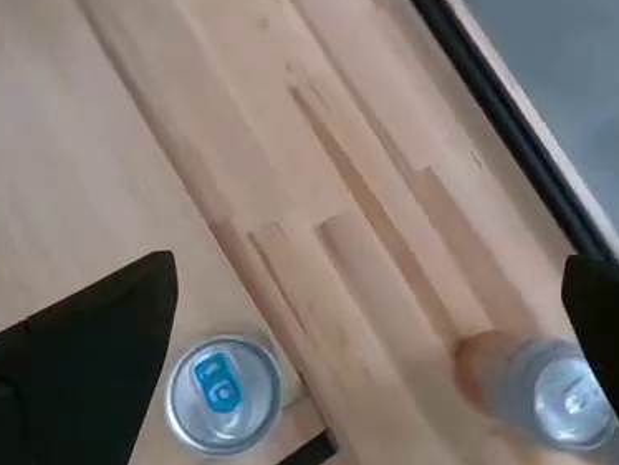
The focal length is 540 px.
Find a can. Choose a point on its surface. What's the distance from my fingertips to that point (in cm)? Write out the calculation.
Where the fingertips would meet: at (384, 274), depth ≈ 10.9 cm
Can: at (225, 381), depth ≈ 23.7 cm
Ahead = object depth − fingertip depth = 23.7 − 10.9 = 12.8 cm
Right of the fingertips ≈ -5.8 cm
Down from the fingertips ≈ 7.0 cm
Straight-line distance = √(ahead² + right² + down²) = √(12.8² + (-5.8)² + 7.0²) = 15.7 cm
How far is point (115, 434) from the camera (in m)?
0.081
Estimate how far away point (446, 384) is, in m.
0.423
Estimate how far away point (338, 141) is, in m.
0.453
